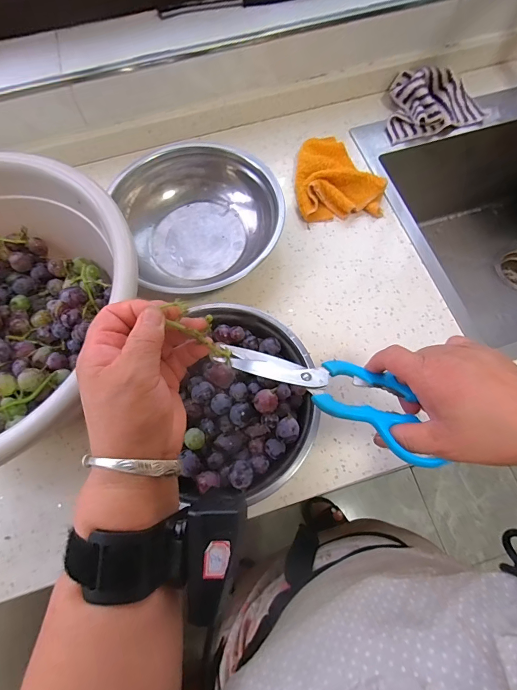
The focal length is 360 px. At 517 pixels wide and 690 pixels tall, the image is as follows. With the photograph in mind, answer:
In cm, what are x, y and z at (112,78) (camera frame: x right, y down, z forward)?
(-21.3, -38.9, 52.3)

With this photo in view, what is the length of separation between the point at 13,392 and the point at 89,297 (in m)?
0.126

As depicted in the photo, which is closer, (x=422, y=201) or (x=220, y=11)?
(x=220, y=11)

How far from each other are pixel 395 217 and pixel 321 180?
12.4 centimetres

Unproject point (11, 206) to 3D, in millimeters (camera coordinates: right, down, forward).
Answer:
(-339, -189, 492)

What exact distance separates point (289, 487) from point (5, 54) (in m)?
0.705

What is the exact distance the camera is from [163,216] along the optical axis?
539 millimetres

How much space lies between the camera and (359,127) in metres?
0.593

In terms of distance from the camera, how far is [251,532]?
1.046m

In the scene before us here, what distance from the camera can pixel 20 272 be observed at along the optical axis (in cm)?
46.3

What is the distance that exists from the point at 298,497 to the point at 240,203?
0.413 meters

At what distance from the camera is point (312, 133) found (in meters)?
0.598

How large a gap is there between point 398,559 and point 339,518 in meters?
0.767

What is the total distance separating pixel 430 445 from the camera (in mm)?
250

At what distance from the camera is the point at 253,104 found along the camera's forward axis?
1.931 feet

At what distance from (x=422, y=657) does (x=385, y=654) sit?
0.020 metres

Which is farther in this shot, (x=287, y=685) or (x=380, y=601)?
(x=380, y=601)

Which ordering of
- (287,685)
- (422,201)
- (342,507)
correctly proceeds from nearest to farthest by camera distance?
(287,685)
(422,201)
(342,507)

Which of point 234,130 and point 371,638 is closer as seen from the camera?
point 371,638

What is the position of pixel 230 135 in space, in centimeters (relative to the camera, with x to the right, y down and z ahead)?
(-4.9, -36.0, 61.4)

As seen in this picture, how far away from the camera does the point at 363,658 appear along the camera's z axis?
0.209 metres

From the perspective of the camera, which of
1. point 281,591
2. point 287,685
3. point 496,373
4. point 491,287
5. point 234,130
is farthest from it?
point 491,287

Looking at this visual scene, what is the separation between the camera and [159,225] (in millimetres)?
534
